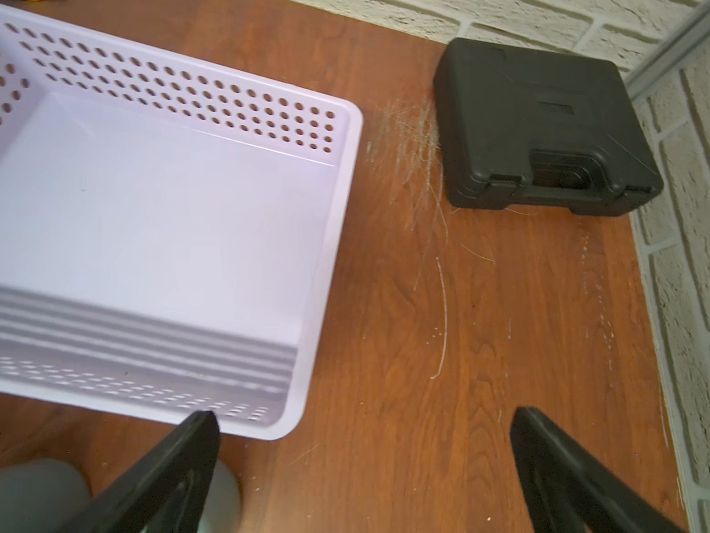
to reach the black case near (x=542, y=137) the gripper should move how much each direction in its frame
18.4 cm to the right, then 4.4 cm up, then 28.5 cm forward
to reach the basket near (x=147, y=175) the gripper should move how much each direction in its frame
21.9 cm to the left, then 1.5 cm up, then 24.0 cm forward
